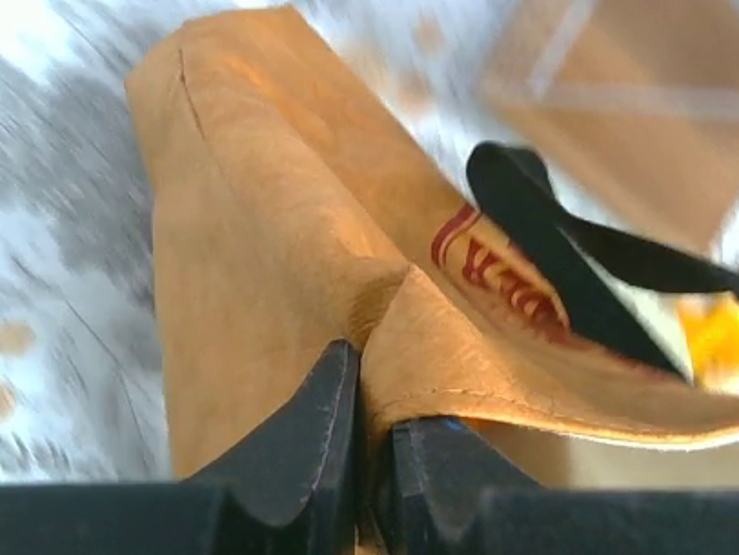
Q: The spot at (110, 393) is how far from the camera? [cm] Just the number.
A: 42.4
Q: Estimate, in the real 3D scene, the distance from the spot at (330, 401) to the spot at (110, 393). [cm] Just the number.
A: 35.2
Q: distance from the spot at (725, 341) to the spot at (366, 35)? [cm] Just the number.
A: 38.9
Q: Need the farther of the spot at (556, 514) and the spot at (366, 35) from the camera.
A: spot at (366, 35)
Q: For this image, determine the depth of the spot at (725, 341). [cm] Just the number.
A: 58.5
